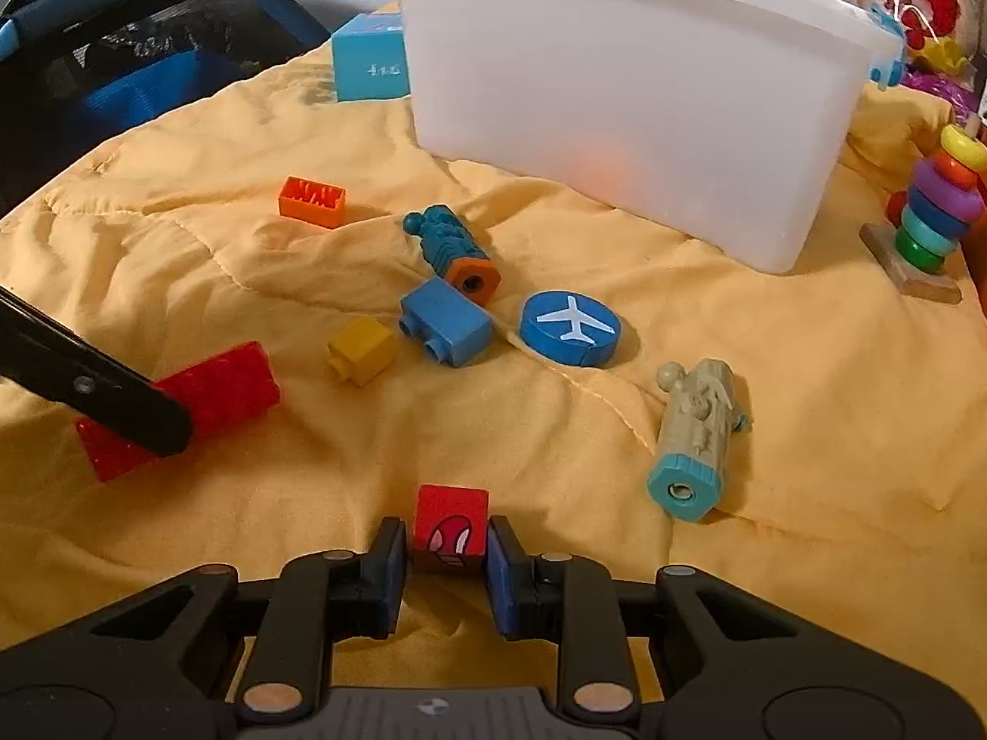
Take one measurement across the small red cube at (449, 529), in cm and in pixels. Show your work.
Actual size ≈ 2.1 cm
Edges: (446, 563), (453, 486)
Size in pixels = √((453 − 446)² + (563 − 486)²) = 77 px
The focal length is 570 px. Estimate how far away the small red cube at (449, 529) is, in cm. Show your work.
Depth = focal length × actual size / size in pixels = 570 × 2.1 / 77 = 15.5 cm
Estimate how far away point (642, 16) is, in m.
0.184
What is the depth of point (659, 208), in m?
0.253
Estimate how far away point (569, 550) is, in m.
0.155
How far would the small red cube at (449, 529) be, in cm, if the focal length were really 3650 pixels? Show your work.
Depth = focal length × actual size / size in pixels = 3650 × 2.1 / 77 = 99.5 cm
